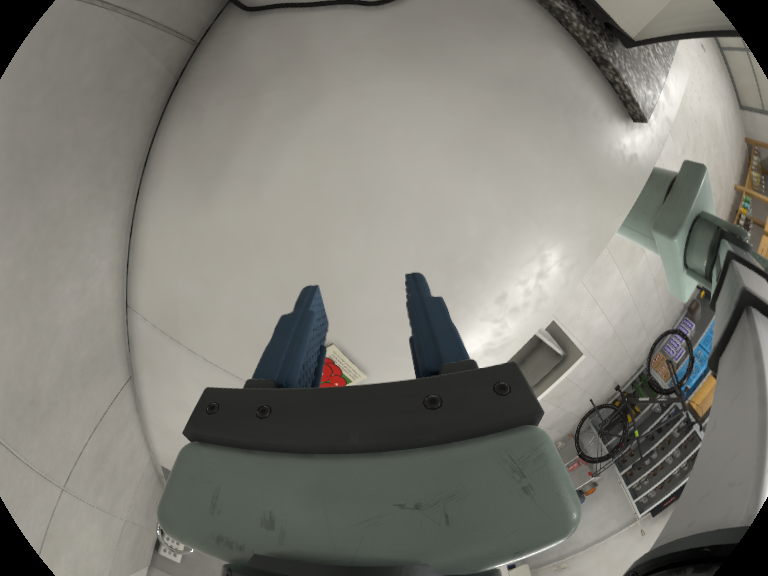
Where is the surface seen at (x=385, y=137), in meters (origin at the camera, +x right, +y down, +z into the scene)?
(0.001, -0.140, 0.217)

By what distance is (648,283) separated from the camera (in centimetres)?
143.1

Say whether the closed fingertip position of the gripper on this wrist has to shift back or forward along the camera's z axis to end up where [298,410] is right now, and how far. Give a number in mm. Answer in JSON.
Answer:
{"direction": "back", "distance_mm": 94}

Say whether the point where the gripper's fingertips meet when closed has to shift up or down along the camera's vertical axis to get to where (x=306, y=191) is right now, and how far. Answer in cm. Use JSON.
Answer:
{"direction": "up", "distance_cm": 10.1}

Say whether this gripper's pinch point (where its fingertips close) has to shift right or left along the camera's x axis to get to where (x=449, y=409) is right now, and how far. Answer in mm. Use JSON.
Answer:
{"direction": "right", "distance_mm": 26}

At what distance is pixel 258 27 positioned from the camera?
148mm

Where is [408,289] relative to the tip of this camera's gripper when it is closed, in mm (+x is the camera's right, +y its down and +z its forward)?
(23, -6, -22)

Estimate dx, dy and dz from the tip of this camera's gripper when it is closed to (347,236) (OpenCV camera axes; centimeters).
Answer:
(-2.6, -5.9, 10.8)

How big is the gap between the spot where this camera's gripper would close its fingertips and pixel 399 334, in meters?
0.177

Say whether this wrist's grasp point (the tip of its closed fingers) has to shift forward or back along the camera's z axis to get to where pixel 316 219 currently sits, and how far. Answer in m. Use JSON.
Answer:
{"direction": "forward", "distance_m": 0.098}

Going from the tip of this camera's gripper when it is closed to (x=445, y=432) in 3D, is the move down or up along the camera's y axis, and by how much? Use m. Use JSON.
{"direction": "down", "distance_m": 0.024}

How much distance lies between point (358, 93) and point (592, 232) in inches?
12.76

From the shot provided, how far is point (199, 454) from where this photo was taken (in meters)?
0.044

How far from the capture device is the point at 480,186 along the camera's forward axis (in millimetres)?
241

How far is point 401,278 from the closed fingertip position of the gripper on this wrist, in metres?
0.137

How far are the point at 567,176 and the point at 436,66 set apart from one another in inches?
7.40

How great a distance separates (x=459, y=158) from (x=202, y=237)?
290mm

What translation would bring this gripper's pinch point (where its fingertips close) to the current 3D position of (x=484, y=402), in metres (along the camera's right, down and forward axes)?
(0.035, 0.020, -0.098)

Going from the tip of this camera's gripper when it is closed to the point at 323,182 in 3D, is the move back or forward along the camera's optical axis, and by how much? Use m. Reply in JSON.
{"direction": "forward", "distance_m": 0.081}

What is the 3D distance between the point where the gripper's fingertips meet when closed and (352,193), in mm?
133
